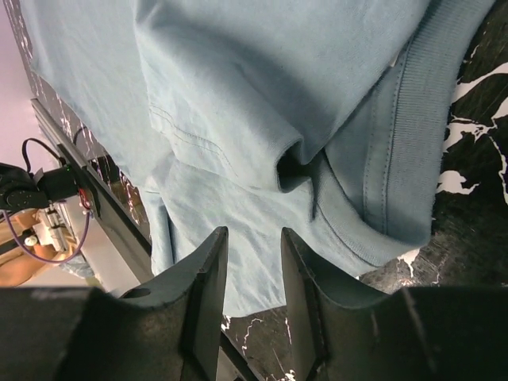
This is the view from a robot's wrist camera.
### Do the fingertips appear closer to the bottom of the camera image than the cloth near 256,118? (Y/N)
Y.

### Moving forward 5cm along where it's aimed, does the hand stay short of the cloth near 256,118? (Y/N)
N.

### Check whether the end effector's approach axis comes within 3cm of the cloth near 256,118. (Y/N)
N.

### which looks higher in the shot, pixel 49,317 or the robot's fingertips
The robot's fingertips.

